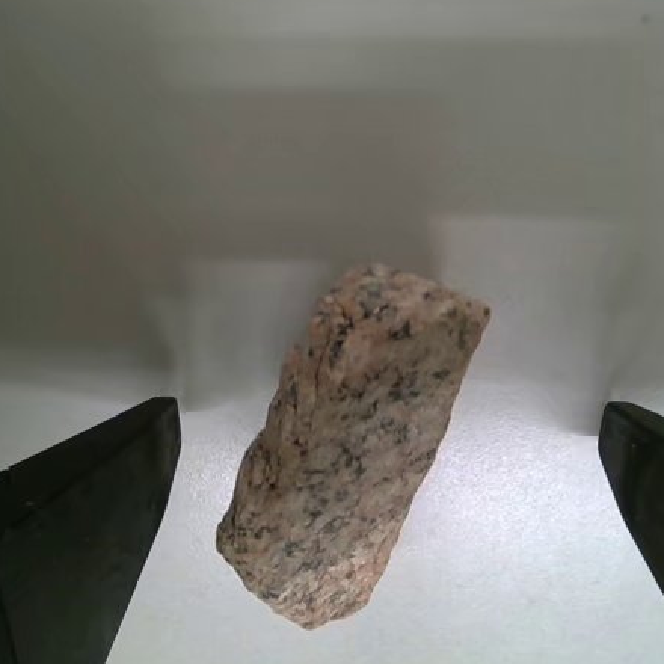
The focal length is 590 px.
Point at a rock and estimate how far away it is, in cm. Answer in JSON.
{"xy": [335, 467], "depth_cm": 8.2}
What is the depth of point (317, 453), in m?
0.080
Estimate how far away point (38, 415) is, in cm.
11.5
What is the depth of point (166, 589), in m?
0.127
